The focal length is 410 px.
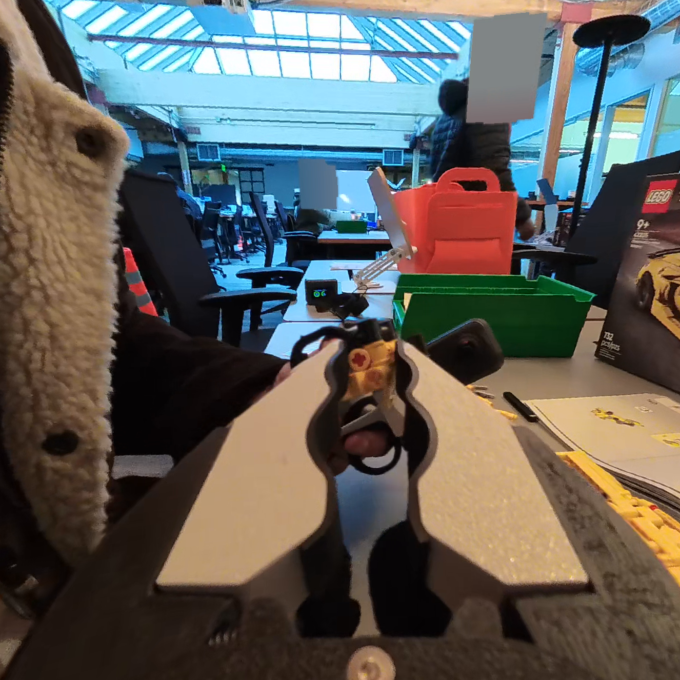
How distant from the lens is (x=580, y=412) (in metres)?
0.44

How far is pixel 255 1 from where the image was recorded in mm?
4549

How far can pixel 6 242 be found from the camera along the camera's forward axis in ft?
0.69

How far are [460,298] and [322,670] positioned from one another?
600 millimetres

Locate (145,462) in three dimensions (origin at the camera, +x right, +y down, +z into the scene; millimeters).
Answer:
(-167, 110, 367)

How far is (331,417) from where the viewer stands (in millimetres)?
102

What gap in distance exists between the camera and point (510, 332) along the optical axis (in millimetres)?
625

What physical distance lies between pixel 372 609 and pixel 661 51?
6.63 m

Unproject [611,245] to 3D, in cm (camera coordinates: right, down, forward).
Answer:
(87.6, -29.6, 129.5)

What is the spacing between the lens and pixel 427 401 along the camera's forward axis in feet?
0.33

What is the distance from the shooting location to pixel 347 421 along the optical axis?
225 mm

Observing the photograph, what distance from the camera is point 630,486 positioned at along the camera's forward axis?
0.981 ft

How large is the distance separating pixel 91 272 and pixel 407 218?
111.7cm

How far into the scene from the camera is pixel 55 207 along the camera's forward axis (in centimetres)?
22.2

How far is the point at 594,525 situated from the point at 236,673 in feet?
0.20

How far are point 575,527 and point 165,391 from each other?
36.5 cm

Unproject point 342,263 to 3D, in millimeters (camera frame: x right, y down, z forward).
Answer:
(24, -324, 1898)
